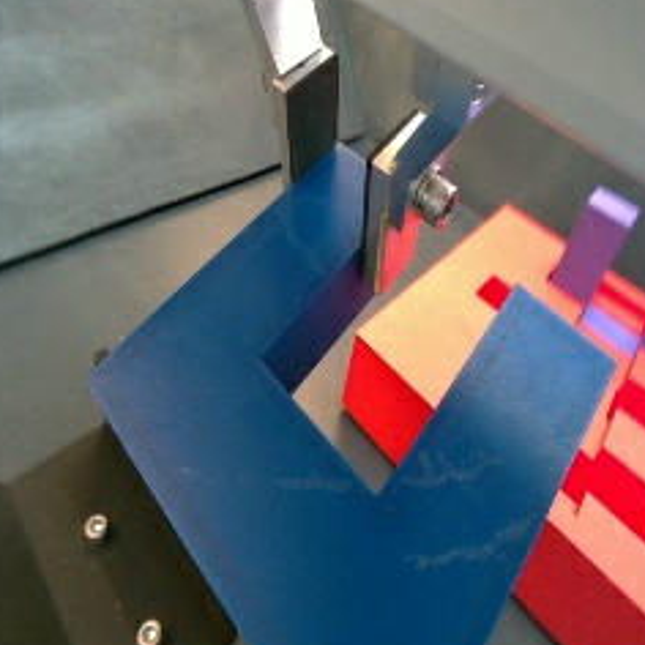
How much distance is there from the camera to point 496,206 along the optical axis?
48.4 cm

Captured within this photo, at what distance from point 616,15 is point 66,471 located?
0.262 meters

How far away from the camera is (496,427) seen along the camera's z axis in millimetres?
105

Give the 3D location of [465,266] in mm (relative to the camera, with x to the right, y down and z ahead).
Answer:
(110, -32, 327)

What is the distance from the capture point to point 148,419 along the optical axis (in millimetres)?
105

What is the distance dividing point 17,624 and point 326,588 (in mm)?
157

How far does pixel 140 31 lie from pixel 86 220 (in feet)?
0.498

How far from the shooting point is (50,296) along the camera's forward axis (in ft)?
1.012

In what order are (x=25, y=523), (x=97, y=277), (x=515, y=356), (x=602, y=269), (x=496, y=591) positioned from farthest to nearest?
(x=97, y=277)
(x=602, y=269)
(x=25, y=523)
(x=515, y=356)
(x=496, y=591)

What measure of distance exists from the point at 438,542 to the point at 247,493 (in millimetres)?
43

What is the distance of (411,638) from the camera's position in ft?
0.275

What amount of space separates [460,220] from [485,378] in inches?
15.77

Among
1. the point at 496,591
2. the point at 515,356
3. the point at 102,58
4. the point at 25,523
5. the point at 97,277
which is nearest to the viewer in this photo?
the point at 496,591

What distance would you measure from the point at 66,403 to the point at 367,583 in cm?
23.8

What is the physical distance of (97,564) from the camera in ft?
0.670

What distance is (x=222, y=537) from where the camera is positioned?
0.093 meters

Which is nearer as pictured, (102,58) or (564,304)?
(564,304)

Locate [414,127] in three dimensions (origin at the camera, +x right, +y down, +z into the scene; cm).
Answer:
(2.5, -3.9, 11.3)

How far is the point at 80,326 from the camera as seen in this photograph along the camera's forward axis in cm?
29.7

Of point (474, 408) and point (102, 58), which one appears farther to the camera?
point (102, 58)

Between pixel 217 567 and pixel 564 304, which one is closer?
pixel 217 567

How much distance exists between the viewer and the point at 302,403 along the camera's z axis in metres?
0.292

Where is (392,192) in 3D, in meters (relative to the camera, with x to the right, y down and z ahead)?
(0.018, -0.026, 0.112)
